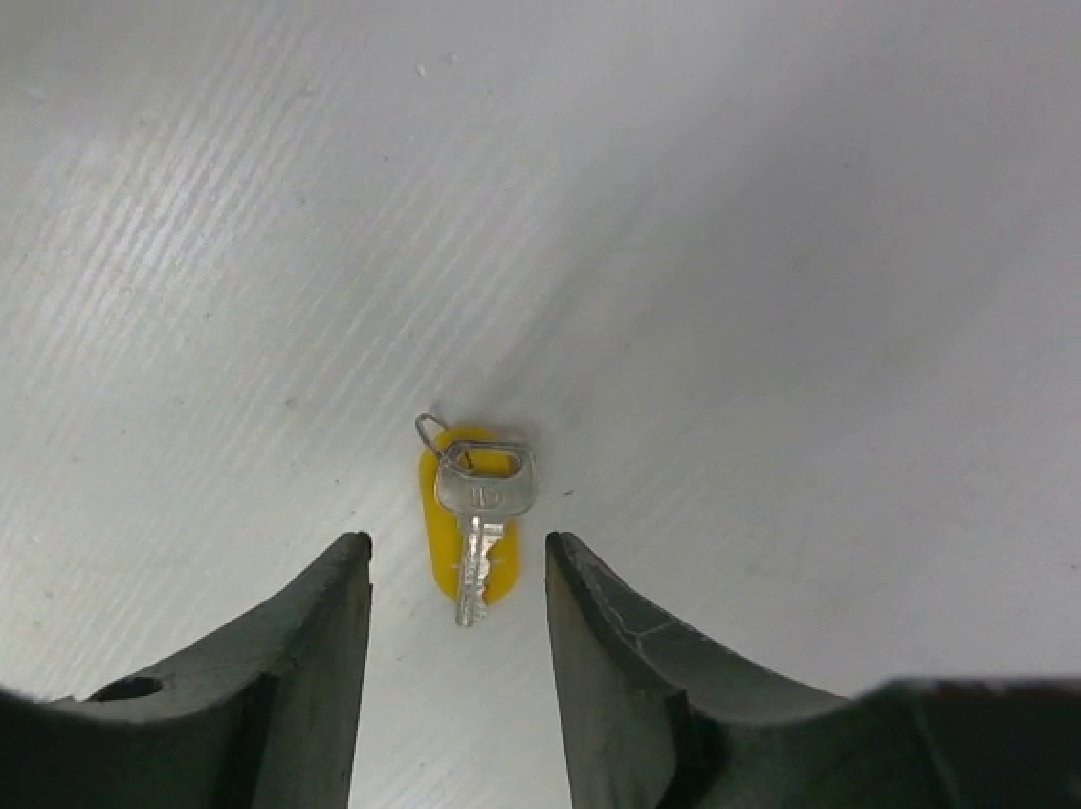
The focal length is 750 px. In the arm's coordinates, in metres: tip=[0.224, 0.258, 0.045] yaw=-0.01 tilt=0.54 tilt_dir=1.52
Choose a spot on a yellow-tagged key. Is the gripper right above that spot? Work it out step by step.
Yellow-tagged key: pixel (475, 477)
Where the gripper would land: (456, 491)
Error right in the picture: about 0.004 m
Error up in the picture: about 0.004 m
Picture right, in the arm's axes = (cos(yaw), sin(yaw)) = (cos(-0.01), sin(-0.01)) = (1.000, -0.010)
Picture up, in the arm's axes = (-sin(yaw), cos(yaw)) = (0.010, 1.000)
Move = error right * picture right + error up * picture up = 0.004 * (1.000, -0.010) + 0.004 * (0.010, 1.000) = (0.004, 0.004) m
New position = tip + move = (0.224, 0.258) + (0.004, 0.004) = (0.228, 0.262) m
Length of the move = sqrt(0.004^2 + 0.004^2) = 0.006 m
Lined up (within 0.02 m)? 0.006 < 0.02, so yes
